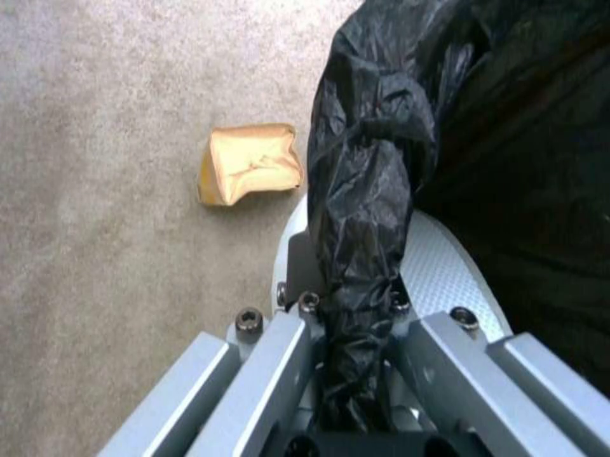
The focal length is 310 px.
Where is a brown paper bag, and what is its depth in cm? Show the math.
Pixel: (251, 163)
Edges: (200, 169), (299, 159)
Size in the image = √((299 - 200)² + (169 - 159)²) = 100 px
Real size ≈ 15.0 cm
Depth = focal length × real size / size in the image = 310 × 15.0 / 100 = 46.5 cm
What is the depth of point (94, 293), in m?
0.415
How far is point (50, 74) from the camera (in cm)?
47.7
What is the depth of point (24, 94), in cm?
45.8
